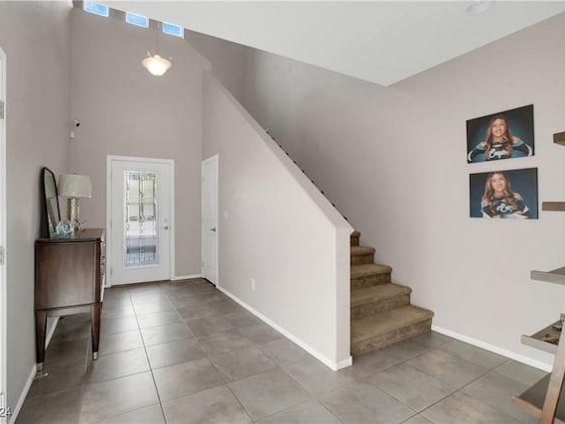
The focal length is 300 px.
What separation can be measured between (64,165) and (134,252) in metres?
1.74

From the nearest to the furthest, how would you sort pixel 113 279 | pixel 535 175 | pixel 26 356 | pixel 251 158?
pixel 26 356 < pixel 535 175 < pixel 251 158 < pixel 113 279

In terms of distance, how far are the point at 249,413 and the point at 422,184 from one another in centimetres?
269

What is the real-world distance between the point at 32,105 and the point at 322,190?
351 centimetres

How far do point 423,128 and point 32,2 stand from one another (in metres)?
3.59

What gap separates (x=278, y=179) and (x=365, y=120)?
154 cm

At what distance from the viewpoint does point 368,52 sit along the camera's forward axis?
2658 millimetres

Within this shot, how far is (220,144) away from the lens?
476 centimetres

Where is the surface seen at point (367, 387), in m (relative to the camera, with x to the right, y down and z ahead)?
(0.62, 1.29, 2.26)

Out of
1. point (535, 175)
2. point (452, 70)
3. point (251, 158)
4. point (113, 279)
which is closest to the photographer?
point (535, 175)

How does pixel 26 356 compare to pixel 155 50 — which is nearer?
pixel 26 356

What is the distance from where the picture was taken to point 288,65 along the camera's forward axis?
214 inches

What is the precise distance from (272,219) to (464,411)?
7.31 ft

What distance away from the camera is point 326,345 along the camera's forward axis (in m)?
2.60

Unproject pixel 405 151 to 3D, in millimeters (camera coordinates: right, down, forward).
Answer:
(1372, -678, 3454)

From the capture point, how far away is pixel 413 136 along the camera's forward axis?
11.0 feet

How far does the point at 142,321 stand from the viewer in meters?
3.46

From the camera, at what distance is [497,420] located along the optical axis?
1930 millimetres

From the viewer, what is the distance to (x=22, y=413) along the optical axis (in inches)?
74.3

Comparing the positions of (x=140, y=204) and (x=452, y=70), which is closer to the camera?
(x=452, y=70)

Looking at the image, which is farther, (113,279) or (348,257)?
(113,279)

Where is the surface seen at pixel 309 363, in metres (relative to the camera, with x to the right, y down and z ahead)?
(0.22, 1.28, 2.58)

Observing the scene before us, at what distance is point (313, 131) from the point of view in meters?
4.86
